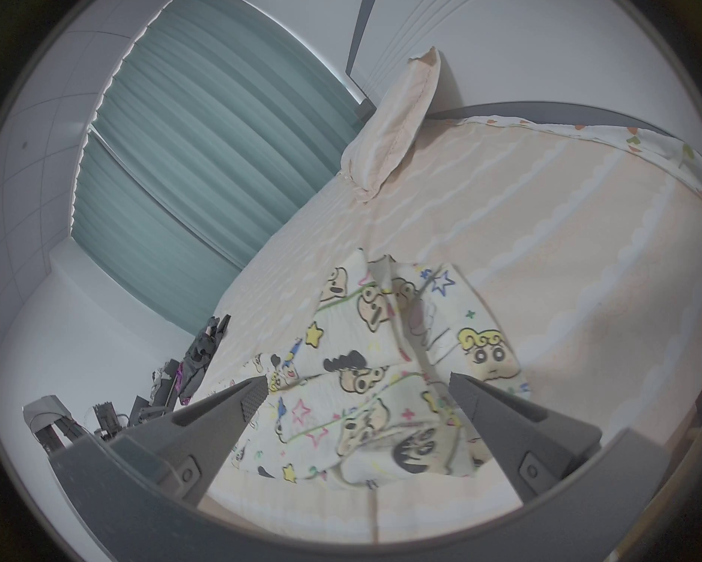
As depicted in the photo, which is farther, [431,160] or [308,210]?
[308,210]

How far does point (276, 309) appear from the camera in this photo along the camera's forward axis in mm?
434

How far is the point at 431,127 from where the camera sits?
1.611ft

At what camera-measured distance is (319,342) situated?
6.81 inches

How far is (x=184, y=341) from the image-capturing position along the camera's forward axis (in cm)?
210.2

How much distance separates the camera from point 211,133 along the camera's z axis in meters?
1.078

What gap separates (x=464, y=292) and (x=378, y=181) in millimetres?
393

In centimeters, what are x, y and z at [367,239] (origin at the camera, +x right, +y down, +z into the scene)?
(2.8, -7.3, 33.5)

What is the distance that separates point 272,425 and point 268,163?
166.3 centimetres

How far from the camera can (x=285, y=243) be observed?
84.7 centimetres

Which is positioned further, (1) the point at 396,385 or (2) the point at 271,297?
(2) the point at 271,297

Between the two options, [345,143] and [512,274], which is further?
[345,143]

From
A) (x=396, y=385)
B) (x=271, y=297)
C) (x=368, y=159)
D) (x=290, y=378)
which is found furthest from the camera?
(x=271, y=297)

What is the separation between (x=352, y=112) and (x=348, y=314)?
1.690 meters

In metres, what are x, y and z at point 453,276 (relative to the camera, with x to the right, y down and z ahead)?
(0.093, -0.005, 0.162)

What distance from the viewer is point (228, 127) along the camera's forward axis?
3.573ft

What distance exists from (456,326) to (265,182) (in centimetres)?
169.5

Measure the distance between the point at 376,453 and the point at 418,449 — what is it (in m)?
0.029

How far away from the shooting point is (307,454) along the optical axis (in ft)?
0.420

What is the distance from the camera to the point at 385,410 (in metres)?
0.118

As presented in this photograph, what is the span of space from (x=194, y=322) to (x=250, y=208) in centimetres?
175.5

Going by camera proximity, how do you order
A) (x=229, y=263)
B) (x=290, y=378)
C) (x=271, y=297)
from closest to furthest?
(x=290, y=378) < (x=271, y=297) < (x=229, y=263)

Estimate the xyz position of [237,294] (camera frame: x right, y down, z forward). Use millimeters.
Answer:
(-640, 75, 1003)
